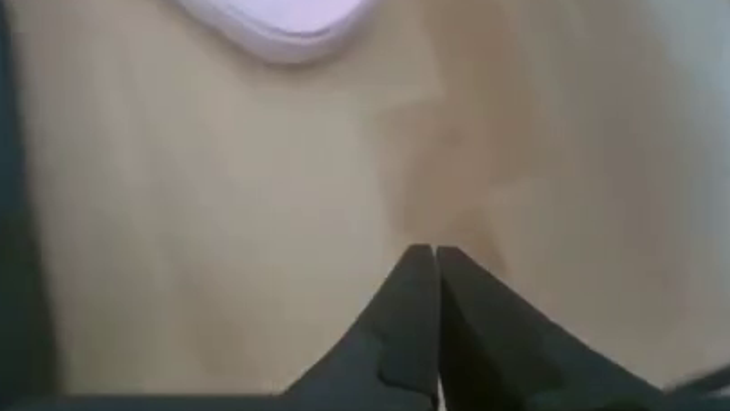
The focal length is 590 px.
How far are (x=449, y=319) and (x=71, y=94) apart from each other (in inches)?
7.58

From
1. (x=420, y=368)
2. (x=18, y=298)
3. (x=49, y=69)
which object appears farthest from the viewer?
(x=49, y=69)

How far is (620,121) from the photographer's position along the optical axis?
0.302m

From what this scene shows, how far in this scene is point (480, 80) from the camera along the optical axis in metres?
0.279

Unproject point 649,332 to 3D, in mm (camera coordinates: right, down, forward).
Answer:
(142, 63, 287)

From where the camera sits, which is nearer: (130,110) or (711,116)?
(130,110)

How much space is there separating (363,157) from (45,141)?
0.406 feet

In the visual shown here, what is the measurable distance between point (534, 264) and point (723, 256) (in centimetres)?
11.9

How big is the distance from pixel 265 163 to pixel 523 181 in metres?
0.123

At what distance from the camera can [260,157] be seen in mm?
243

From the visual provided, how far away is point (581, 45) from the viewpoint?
0.301 meters

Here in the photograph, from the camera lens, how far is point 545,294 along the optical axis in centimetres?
27.4

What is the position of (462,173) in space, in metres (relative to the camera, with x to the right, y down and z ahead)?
(0.045, -0.015, 0.270)

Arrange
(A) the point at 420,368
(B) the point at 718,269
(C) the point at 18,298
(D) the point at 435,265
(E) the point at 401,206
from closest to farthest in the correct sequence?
1. (A) the point at 420,368
2. (D) the point at 435,265
3. (C) the point at 18,298
4. (E) the point at 401,206
5. (B) the point at 718,269

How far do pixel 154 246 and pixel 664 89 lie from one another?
273 mm

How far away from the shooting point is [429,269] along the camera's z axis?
0.300 feet

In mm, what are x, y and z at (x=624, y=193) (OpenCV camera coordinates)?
(134, -6, 296)

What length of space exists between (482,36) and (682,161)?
0.132 m

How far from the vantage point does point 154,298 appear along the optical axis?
0.224 metres

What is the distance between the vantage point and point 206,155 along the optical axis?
0.777 feet

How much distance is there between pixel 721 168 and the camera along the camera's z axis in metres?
0.319

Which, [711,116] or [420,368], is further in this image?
[711,116]

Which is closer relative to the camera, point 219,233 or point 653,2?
point 219,233
